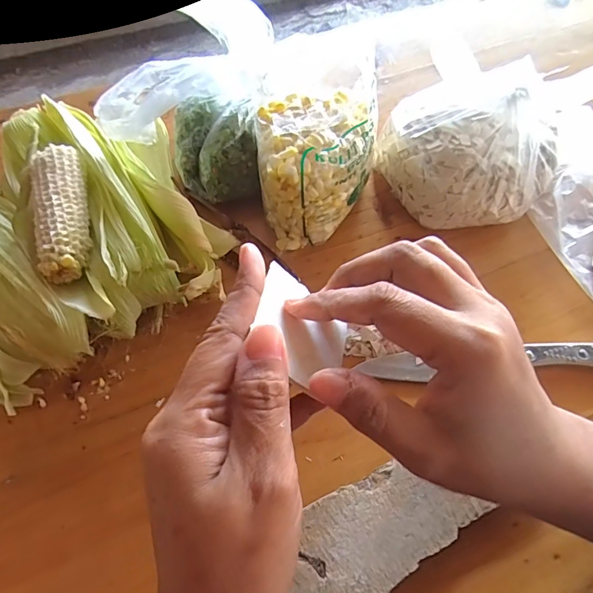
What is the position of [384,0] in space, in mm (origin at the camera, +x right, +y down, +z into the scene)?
(357, -1201, 1811)

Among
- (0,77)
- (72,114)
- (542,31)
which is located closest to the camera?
(72,114)

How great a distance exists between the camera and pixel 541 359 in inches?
12.57

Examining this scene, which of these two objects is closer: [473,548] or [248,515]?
[248,515]

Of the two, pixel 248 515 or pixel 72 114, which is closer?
pixel 248 515

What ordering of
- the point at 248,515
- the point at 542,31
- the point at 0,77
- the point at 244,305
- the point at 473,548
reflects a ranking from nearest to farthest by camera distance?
the point at 248,515
the point at 244,305
the point at 473,548
the point at 542,31
the point at 0,77

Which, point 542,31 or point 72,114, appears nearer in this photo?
point 72,114

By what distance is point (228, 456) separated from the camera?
0.517 feet

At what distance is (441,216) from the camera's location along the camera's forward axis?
36.3 cm

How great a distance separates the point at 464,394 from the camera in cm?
17.4

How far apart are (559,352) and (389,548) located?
180mm

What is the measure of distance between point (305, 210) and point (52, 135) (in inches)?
8.38

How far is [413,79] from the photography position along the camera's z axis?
473mm

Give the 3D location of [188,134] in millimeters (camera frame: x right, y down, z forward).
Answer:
(-87, -131, 361)

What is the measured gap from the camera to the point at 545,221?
0.37 meters

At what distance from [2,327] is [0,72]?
67.48 inches

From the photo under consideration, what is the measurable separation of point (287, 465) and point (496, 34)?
1.834 feet

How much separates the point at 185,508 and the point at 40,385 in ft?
0.71

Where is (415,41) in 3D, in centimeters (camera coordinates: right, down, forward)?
(13.3, -28.7, 50.1)

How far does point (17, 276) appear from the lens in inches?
11.92

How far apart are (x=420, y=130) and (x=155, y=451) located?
316mm

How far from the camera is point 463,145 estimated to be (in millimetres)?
346

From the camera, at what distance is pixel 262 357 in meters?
0.17
